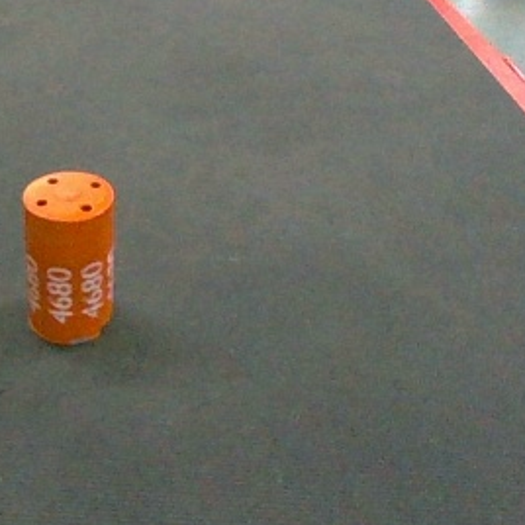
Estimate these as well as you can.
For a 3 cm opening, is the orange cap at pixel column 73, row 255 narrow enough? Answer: no
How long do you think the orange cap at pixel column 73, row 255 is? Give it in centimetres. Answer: Roughly 8.6 cm at its longest.
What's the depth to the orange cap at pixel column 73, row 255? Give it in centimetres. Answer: 36.8 cm, roughly.
